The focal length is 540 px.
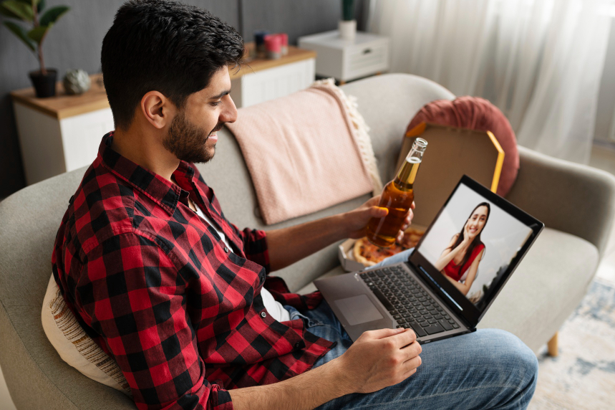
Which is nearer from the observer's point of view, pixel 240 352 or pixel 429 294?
pixel 240 352

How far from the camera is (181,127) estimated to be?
2.95ft

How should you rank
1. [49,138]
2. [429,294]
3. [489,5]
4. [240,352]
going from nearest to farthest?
[240,352]
[429,294]
[49,138]
[489,5]

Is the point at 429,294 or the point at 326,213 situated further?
the point at 326,213

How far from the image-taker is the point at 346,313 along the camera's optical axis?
1218 millimetres

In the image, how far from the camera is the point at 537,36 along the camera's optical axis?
3246 millimetres

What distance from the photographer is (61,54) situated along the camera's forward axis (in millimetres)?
2627

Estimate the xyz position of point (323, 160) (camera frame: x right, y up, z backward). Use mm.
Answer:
(49, 140, -1703)

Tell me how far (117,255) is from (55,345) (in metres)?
0.26

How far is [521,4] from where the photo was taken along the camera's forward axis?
3.26 metres

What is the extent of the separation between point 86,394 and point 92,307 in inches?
7.7

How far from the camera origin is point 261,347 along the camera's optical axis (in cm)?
105

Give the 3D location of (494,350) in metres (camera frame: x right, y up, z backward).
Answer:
(0.36, -0.28, -1.06)

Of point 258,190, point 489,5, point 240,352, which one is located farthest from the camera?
point 489,5

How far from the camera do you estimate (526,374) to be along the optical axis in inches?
41.6

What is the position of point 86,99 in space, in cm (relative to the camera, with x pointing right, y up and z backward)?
(-99, 47, -240)

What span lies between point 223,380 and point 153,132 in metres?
0.47

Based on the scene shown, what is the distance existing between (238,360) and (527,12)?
303 cm

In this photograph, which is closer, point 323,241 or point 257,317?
point 257,317

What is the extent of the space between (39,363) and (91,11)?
2222 mm

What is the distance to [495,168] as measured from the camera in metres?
1.71

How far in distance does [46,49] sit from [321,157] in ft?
5.47

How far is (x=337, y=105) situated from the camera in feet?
5.87
